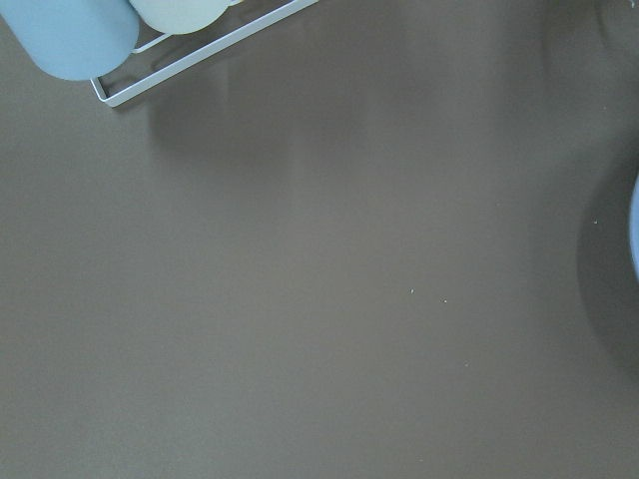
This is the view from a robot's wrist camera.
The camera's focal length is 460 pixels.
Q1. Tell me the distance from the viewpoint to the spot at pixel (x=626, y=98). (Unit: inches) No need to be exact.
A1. 14 in

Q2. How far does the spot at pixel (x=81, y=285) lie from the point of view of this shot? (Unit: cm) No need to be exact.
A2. 39 cm

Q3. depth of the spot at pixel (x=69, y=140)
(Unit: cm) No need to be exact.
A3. 40 cm

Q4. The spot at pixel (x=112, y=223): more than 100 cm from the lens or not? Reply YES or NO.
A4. NO

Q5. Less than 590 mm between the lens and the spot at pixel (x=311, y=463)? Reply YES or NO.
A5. YES

